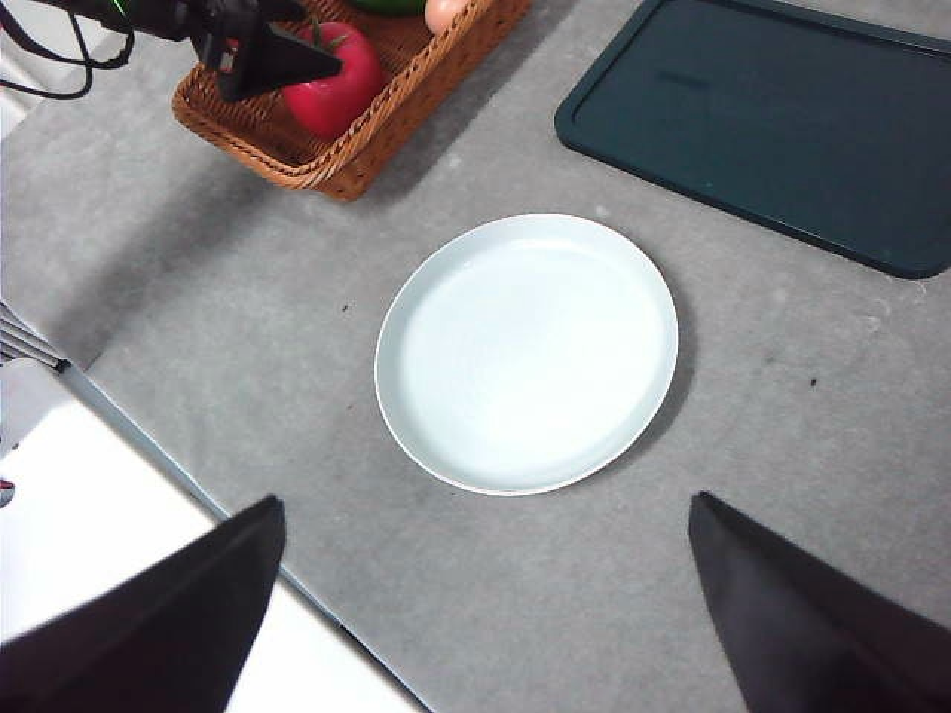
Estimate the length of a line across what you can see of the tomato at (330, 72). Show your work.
Physical size ≈ 7.9 cm
Edge pixels: (291, 115), (365, 35)
Size in the image = √((365 - 291)² + (115 - 35)²) = 109 px
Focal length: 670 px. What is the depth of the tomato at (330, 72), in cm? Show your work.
Depth = focal length × physical size / size in the image = 670 × 7.9 / 109 = 48.6 cm
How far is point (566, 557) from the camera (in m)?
0.36
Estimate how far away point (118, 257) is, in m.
0.56
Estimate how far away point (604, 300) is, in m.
0.41
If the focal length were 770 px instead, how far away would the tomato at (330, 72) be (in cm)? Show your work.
Depth = focal length × physical size / size in the image = 770 × 7.9 / 109 = 55.8 cm
